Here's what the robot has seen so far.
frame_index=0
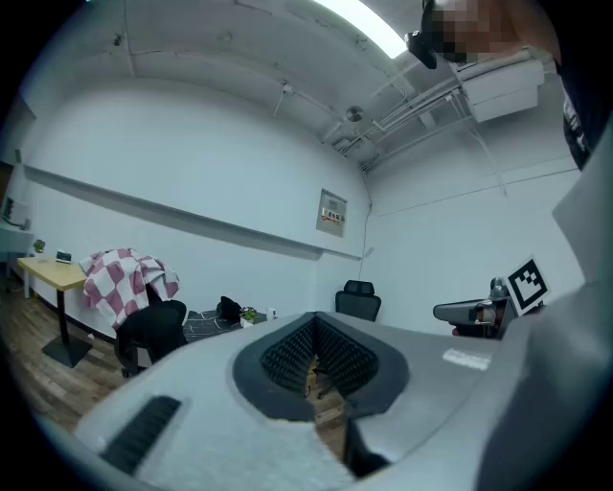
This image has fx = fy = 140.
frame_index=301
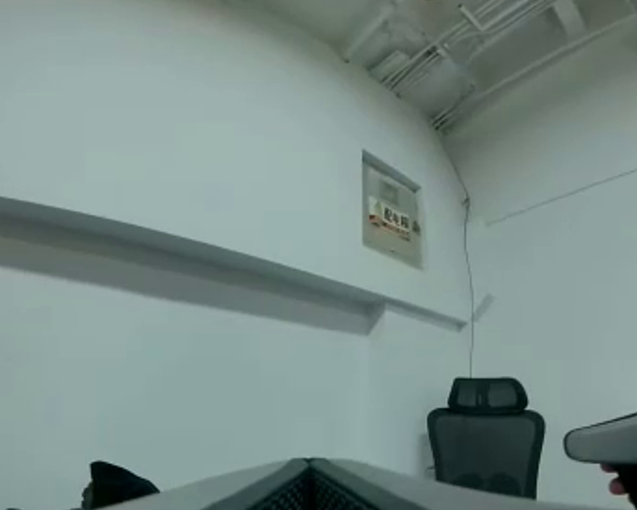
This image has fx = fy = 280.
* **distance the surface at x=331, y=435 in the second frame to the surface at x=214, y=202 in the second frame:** 3 feet
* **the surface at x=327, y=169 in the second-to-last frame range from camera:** 6 feet
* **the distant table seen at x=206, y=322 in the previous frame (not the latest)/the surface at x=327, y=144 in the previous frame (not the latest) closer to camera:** The distant table seen at x=206, y=322 in the previous frame (not the latest)
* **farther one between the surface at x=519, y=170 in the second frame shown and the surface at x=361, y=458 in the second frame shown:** The surface at x=519, y=170 in the second frame shown
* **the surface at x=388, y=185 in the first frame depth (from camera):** 6 feet
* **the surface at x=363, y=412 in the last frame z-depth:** 4 feet
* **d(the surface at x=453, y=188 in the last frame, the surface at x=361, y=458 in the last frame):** 6 feet
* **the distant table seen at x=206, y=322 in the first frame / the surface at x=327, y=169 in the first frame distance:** 7 feet
